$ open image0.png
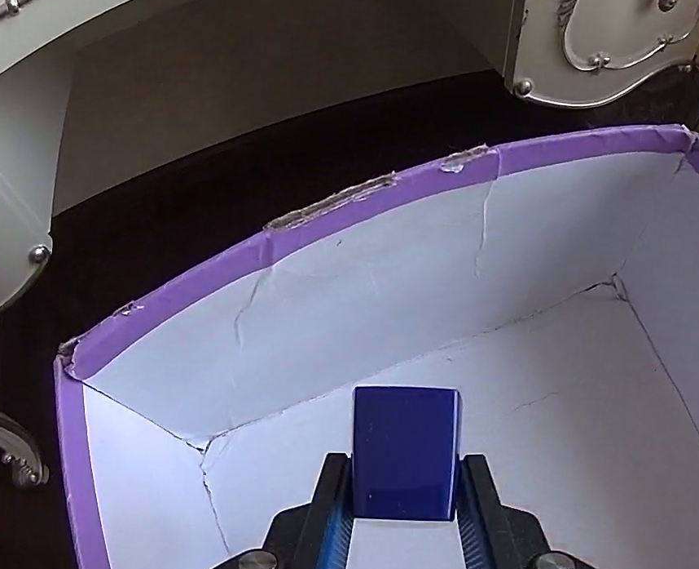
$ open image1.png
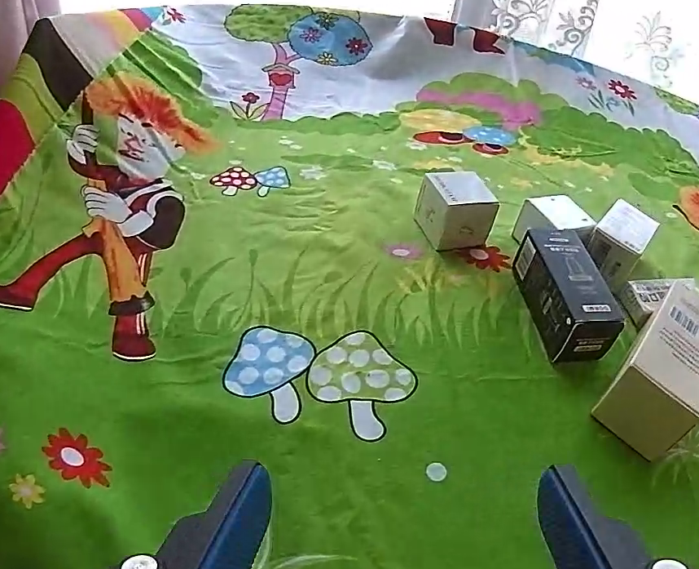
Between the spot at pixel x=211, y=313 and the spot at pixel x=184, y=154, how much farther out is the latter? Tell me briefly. That's about 11.8 cm.
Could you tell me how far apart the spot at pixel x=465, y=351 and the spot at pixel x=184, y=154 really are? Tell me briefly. Close to 28.3 cm.
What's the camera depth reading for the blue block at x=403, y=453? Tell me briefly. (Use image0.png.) I'd say 9.7 cm.
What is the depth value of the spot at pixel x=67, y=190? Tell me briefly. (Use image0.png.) 87.3 cm or so.
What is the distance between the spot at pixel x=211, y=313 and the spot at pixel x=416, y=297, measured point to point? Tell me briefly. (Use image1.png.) approx 12.6 cm
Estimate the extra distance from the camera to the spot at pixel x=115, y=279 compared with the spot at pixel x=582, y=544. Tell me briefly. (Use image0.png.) 71.0 cm more distance.
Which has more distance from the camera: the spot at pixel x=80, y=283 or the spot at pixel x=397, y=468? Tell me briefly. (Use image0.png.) That's the spot at pixel x=80, y=283.
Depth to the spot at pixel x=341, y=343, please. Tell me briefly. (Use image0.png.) That's 20.8 cm.
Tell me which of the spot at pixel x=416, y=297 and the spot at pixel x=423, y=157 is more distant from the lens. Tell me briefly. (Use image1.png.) The spot at pixel x=423, y=157 is deeper.
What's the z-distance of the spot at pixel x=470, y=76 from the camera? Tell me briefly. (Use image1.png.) The depth is 55.9 cm.
